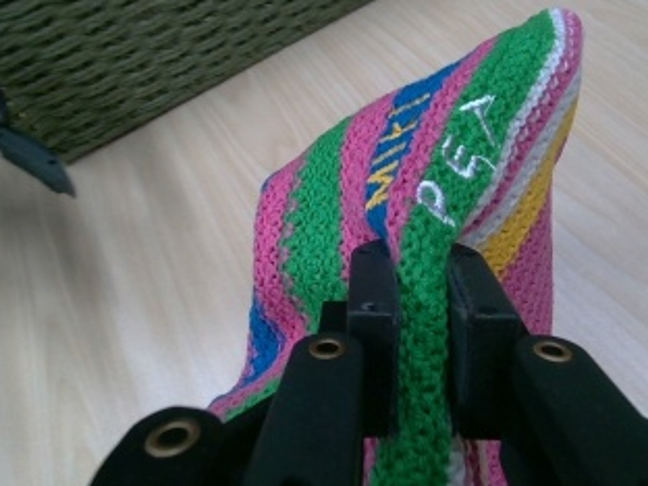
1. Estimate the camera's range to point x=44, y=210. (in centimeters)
34.4
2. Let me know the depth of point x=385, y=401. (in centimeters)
7.5
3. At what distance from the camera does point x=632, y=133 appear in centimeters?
24.6
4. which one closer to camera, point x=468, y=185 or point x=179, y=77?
point x=468, y=185
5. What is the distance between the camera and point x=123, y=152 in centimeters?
35.2
